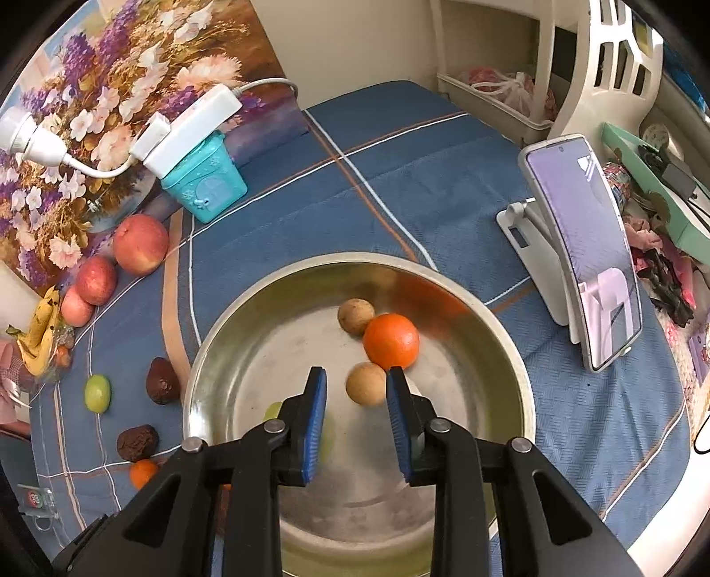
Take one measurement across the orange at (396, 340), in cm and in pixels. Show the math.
True size ≈ 3.4 cm
Edges: (363, 344), (418, 338)
Size in pixels = √((418 − 363)² + (344 − 338)²) = 55 px
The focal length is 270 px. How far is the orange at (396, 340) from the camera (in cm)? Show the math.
Distance = focal length × true size / size in pixels = 270 × 3.4 / 55 = 16.7 cm
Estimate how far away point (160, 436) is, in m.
0.192
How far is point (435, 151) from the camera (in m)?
0.249
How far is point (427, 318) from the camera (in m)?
0.175
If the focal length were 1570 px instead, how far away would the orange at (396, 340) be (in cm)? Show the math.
Distance = focal length × true size / size in pixels = 1570 × 3.4 / 55 = 97.1 cm
